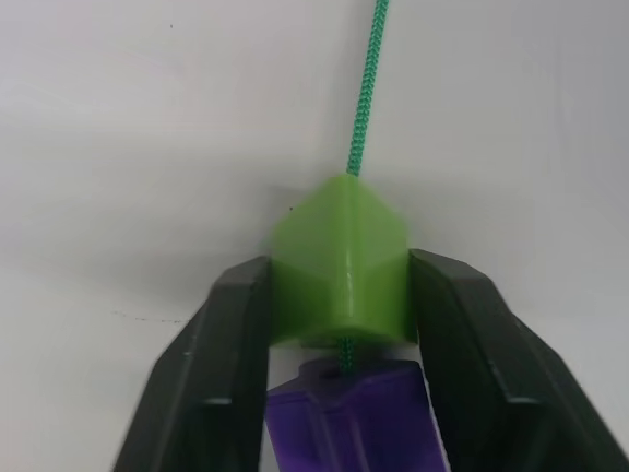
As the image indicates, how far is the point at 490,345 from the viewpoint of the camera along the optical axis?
63 mm

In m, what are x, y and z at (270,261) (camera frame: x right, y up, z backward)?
(-0.010, -0.006, -0.094)

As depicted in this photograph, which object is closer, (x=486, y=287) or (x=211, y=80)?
(x=486, y=287)

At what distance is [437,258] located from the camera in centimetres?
9.0

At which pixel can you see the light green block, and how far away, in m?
(341, 279), 0.078 m

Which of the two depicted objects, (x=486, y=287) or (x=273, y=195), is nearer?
(x=486, y=287)

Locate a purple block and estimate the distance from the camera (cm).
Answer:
(347, 426), 8.0 cm

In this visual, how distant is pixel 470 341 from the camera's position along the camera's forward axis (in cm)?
6.5

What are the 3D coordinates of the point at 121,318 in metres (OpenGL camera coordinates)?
(-0.050, -0.021, -0.110)

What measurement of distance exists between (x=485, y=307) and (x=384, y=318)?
0.019 meters

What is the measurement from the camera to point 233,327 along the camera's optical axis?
6.6 centimetres

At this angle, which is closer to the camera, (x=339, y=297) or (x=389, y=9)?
(x=339, y=297)

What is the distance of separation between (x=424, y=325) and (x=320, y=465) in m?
0.034

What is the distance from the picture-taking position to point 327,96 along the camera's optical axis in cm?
10.8

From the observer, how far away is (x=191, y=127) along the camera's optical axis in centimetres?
11.1

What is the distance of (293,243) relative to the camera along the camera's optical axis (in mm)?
92

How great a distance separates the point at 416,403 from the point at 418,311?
0.018 m

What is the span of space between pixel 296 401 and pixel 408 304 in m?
0.030

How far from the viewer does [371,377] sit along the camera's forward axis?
0.085 metres
